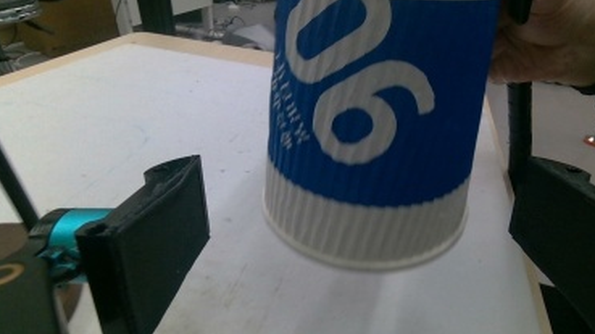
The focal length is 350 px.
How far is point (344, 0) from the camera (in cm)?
7.9
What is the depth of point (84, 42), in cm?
207.8
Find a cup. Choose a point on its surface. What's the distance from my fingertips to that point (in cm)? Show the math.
Where the fingertips would meet: at (357, 190), depth: about 11.4 cm
Cup: at (386, 39), depth: about 8.0 cm
Ahead = object depth - fingertip depth = 8.0 - 11.4 = -3.4 cm
Right of the fingertips: about 0.4 cm
Down from the fingertips: about -3.7 cm
Straight-line distance = sqrt(ahead^2 + right^2 + down^2) = sqrt((-3.4)^2 + 0.4^2 + (-3.7)^2) = 5.0 cm
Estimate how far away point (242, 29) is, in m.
1.87
